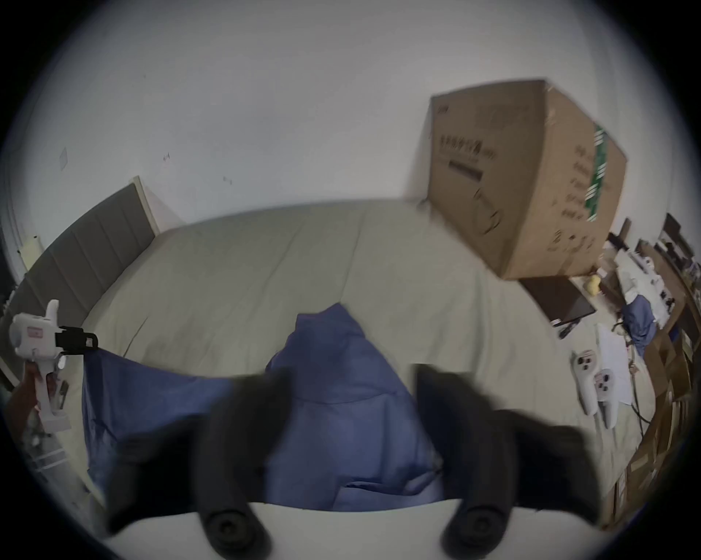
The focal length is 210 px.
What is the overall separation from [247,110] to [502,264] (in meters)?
1.048

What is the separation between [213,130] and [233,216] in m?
0.423

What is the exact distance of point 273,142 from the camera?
70.4 centimetres

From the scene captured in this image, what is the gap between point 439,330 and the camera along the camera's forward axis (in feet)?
1.106

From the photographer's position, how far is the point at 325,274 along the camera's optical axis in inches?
18.41

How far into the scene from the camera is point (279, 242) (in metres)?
0.601

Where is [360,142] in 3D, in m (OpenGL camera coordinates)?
(0.044, 0.567, -0.730)

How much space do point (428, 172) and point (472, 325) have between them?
75.1 centimetres

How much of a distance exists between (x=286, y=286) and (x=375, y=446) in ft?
1.147

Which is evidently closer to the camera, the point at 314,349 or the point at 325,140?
the point at 314,349

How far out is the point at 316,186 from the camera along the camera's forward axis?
0.848 m

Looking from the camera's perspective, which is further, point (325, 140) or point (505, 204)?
point (325, 140)

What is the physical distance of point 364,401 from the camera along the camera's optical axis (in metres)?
0.246

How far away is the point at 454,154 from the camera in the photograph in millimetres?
579

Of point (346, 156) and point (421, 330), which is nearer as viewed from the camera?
point (421, 330)

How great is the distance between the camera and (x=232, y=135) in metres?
0.655

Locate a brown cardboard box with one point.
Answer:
(524, 177)

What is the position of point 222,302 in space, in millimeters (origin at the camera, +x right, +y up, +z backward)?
(-284, -50, -408)
